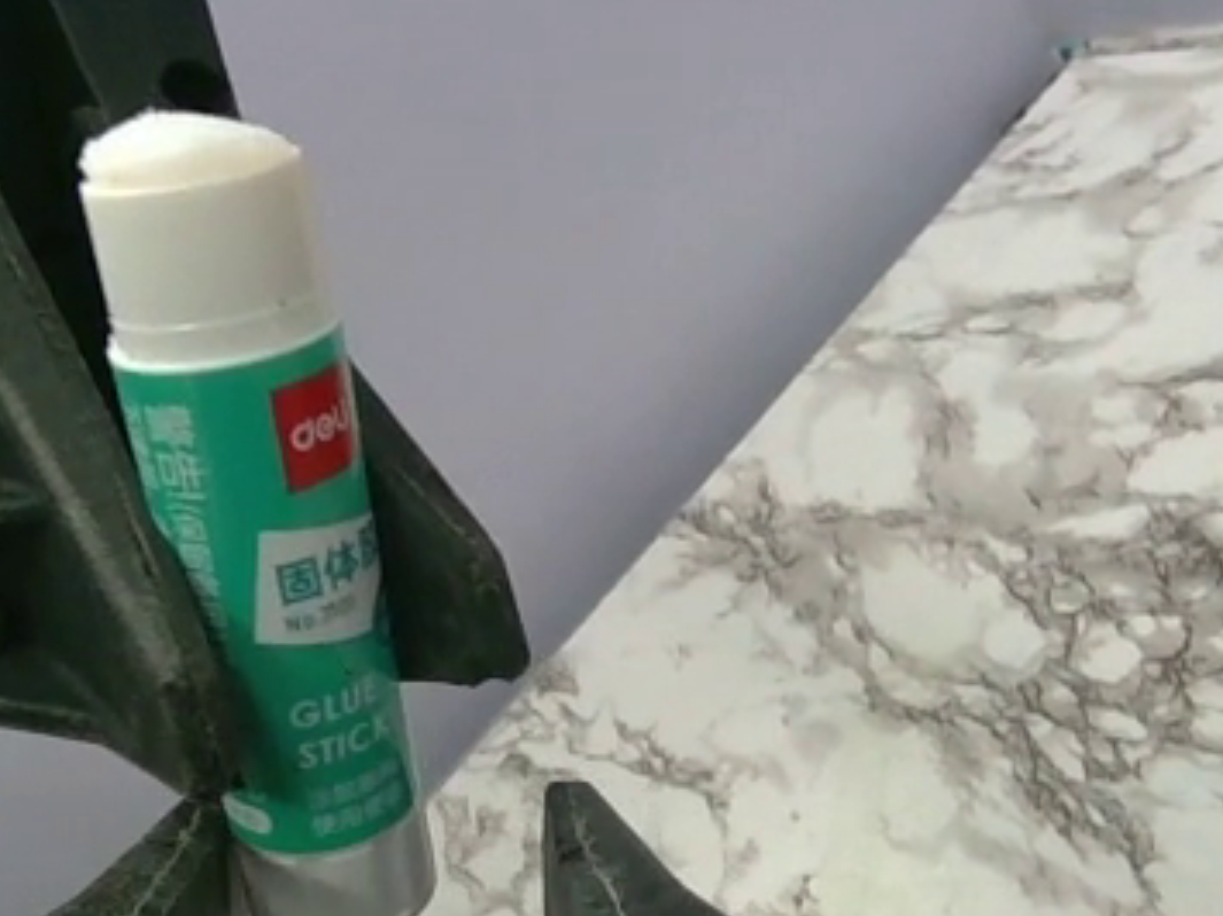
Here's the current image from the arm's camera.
Operator: please estimate depth for the white glue cap at 194,198
1) 0.49m
2) 0.17m
3) 0.10m
4) 0.29m
Robot: 3
Operator: please estimate depth for the green glue stick at 232,363
1) 0.10m
2) 0.07m
Robot: 1
